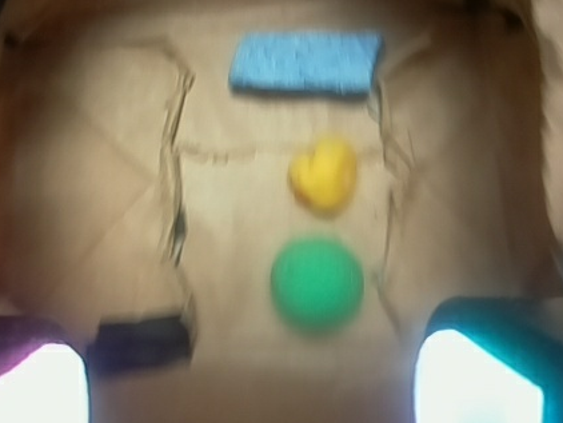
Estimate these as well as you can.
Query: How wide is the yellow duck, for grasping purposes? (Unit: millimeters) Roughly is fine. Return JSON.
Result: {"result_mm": 33}
